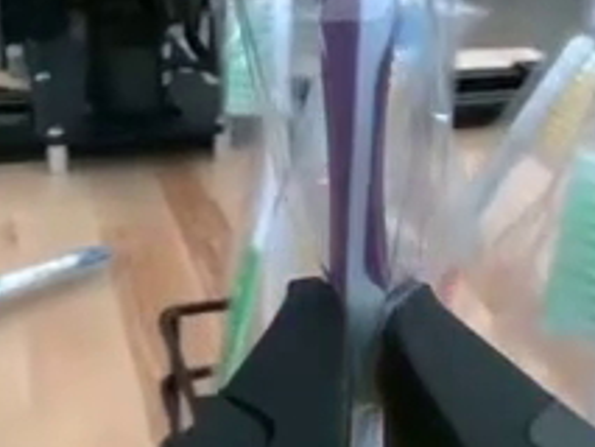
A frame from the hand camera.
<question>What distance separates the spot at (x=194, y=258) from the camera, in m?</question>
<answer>It's 0.476 metres away.</answer>
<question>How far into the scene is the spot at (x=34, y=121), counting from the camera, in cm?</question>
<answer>Estimated at 57.0 centimetres.</answer>
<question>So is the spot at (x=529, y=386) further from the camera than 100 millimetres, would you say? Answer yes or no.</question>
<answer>No.</answer>
